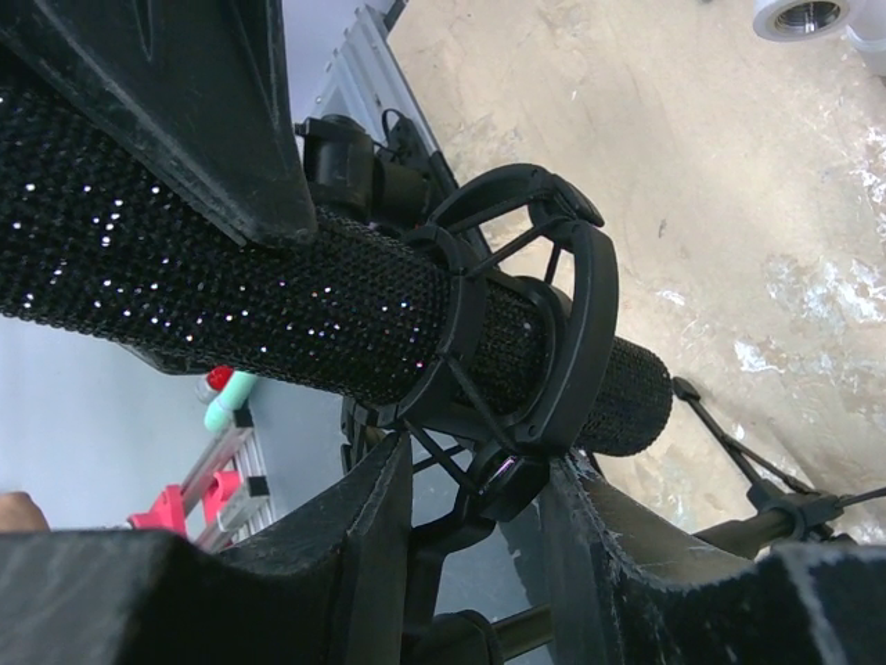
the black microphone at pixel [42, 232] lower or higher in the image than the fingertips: Higher
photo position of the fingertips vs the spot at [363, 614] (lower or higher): Higher
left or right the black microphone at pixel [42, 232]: Left
